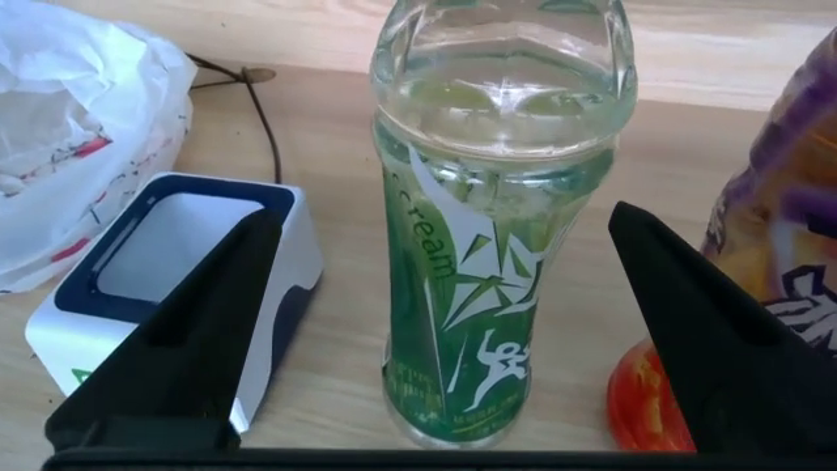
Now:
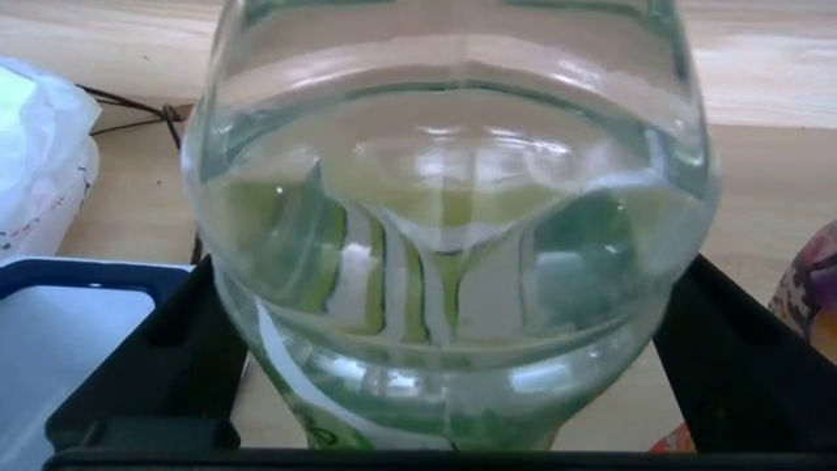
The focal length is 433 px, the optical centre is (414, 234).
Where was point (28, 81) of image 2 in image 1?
[140, 42]
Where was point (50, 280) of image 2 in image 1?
[190, 190]
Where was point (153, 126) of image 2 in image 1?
[229, 86]
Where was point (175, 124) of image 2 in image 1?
[253, 85]
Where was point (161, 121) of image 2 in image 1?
[236, 82]
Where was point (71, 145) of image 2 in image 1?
[179, 96]
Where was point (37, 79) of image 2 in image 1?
[148, 40]
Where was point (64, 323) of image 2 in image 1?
[202, 220]
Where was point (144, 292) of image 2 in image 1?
[257, 202]
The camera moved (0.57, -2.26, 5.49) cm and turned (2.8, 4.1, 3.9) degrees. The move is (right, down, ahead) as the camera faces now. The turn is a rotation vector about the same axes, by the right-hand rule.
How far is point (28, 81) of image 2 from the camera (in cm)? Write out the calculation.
Same point in image 1: (140, 42)
Lens distortion: small
With the camera's turn undone = (140, 42) rotated by (-2.8, -4.1, -3.9) degrees = (88, 78)
Parallax in x = 88 - 28 = 60 px
Pixels from centre = 88 - 414 = -326 px
Depth = (focal length * move right - pixels from centre * move ahead) / parallax = (433 * 0.57 - (-326) * 5.49) / 60 = (246.81 - (-1789.74)) / 60 = 2036.55 / 60 = 33.9 cm
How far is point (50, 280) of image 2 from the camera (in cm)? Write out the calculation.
Same point in image 1: (190, 190)
Lens distortion: small
With the camera's turn undone = (190, 190) rotated by (-2.8, -4.1, -3.9) degrees = (148, 227)
Parallax in x = 148 - 50 = 98 px
Pixels from centre = 148 - 414 = -266 px
Depth = (focal length * move right - pixels from centre * move ahead) / parallax = (433 * 0.57 - (-266) * 5.49) / 98 = (246.81 - (-1460.34)) / 98 = 1707.15 / 98 = 17.4 cm
